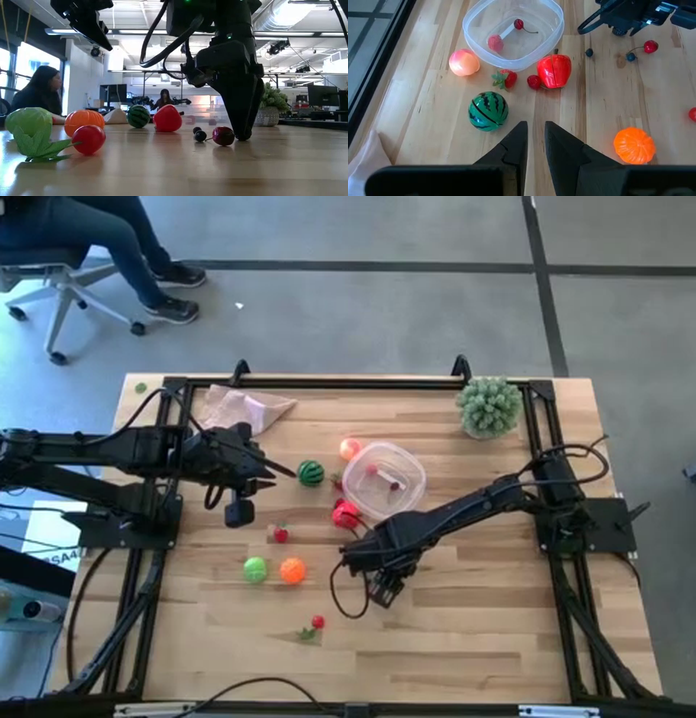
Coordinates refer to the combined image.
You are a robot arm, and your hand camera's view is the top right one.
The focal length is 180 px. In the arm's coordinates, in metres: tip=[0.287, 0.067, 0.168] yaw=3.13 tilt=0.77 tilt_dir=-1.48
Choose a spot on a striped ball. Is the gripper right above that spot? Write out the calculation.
Striped ball: at (488, 110)
Where the gripper would land: (541, 158)
Offset right in the picture ≈ -0.072 m
Offset up in the picture ≈ 0.060 m
Picture right, in the arm's axes = (cos(yaw), sin(yaw)) = (cos(3.13), sin(3.13)) = (-1.000, 0.012)
Picture up, in the arm's axes = (-sin(yaw), cos(yaw)) = (-0.012, -1.000)
Move = offset right * picture right + offset up * picture up = -0.072 * (-1.000, 0.012) + 0.060 * (-0.012, -1.000) = (0.071, -0.061) m
Goal = tip + move = (0.287, 0.067) + (0.071, -0.061) = (0.358, 0.006) m
Distance to move = sqrt(0.071^2 + (-0.061)^2) = 0.094 m
Lined up (within 0.02 m)? 0.094 >= 0.02, so no
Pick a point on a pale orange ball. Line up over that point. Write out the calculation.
Pale orange ball: at (464, 62)
Where the gripper would land: (541, 158)
Offset right in the picture ≈ -0.129 m
Offset up in the picture ≈ 0.160 m
Picture right, in the arm's axes = (cos(yaw), sin(yaw)) = (cos(3.13), sin(3.13)) = (-1.000, 0.012)
Picture up, in the arm's axes = (-sin(yaw), cos(yaw)) = (-0.012, -1.000)
Move = offset right * picture right + offset up * picture up = -0.129 * (-1.000, 0.012) + 0.160 * (-0.012, -1.000) = (0.127, -0.162) m
Goal = tip + move = (0.287, 0.067) + (0.127, -0.162) = (0.414, -0.095) m
Distance to move = sqrt(0.127^2 + (-0.162)^2) = 0.206 m
Lined up already (within 0.02 m)? 0.206 >= 0.02, so no
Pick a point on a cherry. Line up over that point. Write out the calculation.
Cherry: at (518, 24)
Where the gripper would land: (541, 158)
Offset right in the picture ≈ -0.035 m
Offset up in the picture ≈ 0.262 m
Picture right, in the arm's axes = (cos(yaw), sin(yaw)) = (cos(3.13), sin(3.13)) = (-1.000, 0.012)
Picture up, in the arm's axes = (-sin(yaw), cos(yaw)) = (-0.012, -1.000)
Move = offset right * picture right + offset up * picture up = -0.035 * (-1.000, 0.012) + 0.262 * (-0.012, -1.000) = (0.032, -0.262) m
Goal = tip + move = (0.287, 0.067) + (0.032, -0.262) = (0.319, -0.195) m
Distance to move = sqrt(0.032^2 + (-0.262)^2) = 0.264 m
Lined up already (within 0.02 m)? 0.264 >= 0.02, so no
